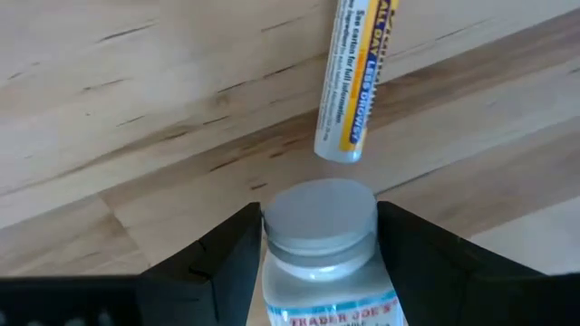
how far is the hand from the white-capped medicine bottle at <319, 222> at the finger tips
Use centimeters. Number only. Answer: 1.6
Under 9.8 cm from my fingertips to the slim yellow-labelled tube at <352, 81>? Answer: Yes.
